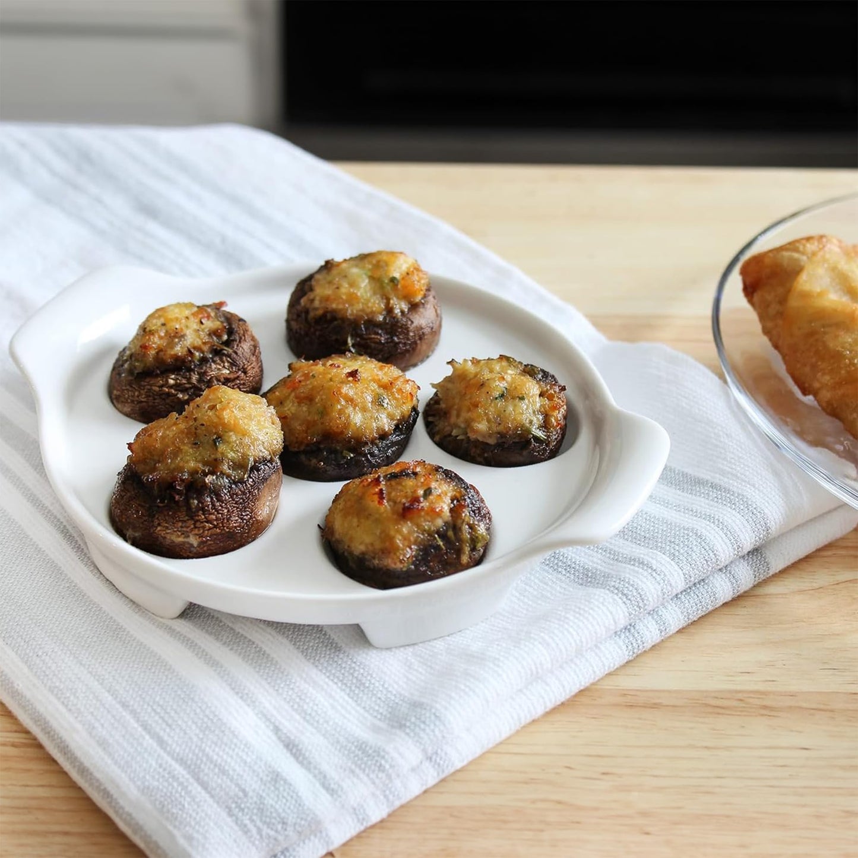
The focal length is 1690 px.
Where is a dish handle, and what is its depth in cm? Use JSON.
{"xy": [616, 483], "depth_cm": 47.8}
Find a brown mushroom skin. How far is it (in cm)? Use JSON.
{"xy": [196, 512], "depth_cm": 45.8}
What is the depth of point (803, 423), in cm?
55.5
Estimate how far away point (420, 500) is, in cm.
46.0
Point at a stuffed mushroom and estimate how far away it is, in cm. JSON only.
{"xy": [200, 478], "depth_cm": 46.3}
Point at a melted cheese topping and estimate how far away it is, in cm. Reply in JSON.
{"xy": [401, 514], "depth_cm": 45.7}
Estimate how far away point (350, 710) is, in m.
0.455
